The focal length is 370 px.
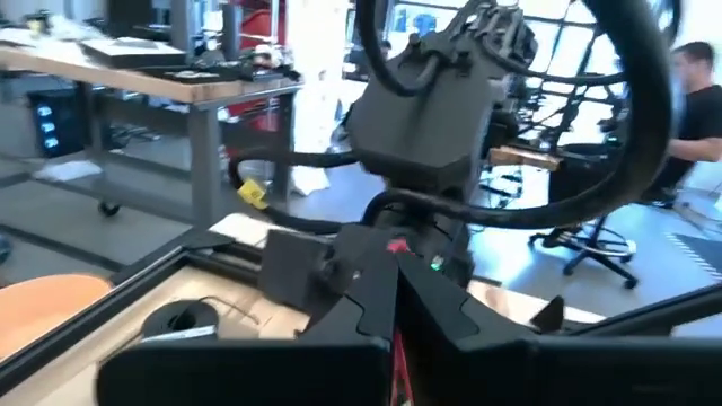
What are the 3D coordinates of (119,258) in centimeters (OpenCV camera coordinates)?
(-123.6, 26.7, 183.1)

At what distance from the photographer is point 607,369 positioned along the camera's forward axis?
0.112 ft

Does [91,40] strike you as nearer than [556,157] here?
Yes

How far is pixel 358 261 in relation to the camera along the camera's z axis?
0.161 metres

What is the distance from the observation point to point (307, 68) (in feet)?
8.665

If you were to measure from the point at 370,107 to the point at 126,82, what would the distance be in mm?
1092

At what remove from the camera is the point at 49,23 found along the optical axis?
1.273 meters

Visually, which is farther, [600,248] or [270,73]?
[600,248]

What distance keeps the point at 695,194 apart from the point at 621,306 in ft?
8.803

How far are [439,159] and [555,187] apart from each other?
2.379m

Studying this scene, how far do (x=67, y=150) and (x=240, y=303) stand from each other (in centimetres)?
321.7

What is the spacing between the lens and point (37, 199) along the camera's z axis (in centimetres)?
225.5

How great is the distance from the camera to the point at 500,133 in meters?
0.224

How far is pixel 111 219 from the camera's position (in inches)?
84.65

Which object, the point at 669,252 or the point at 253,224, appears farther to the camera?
the point at 669,252

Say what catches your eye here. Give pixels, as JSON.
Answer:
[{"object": "red strand", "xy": [397, 360]}]

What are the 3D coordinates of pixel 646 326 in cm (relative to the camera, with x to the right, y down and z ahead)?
(30.6, 13.0, 39.0)

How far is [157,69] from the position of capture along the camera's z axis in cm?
107.3
